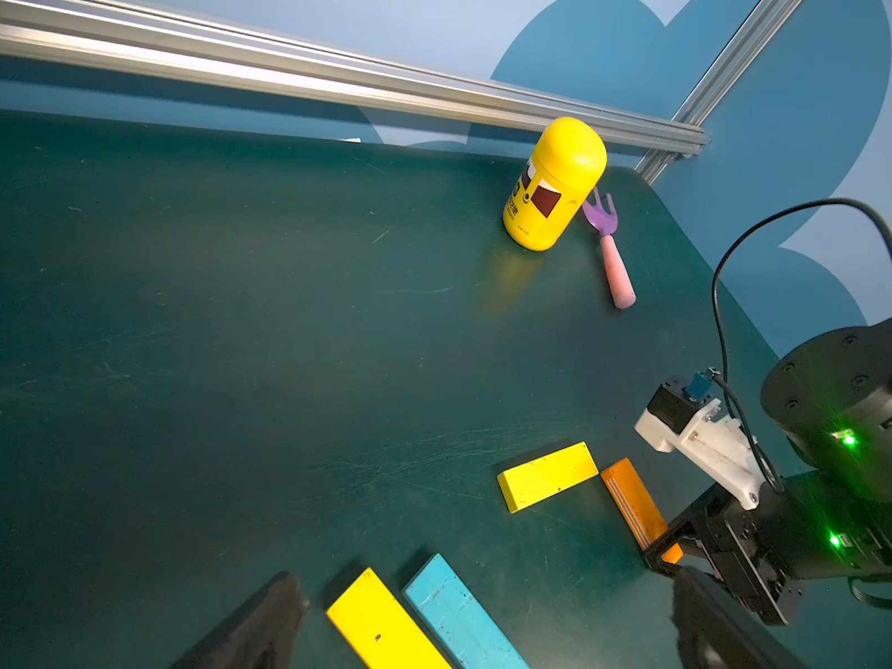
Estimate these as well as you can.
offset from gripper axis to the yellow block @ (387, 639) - 55mm left, then 138mm down
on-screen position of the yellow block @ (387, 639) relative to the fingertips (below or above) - below
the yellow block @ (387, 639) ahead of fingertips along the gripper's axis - 56mm
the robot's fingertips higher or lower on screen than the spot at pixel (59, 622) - higher
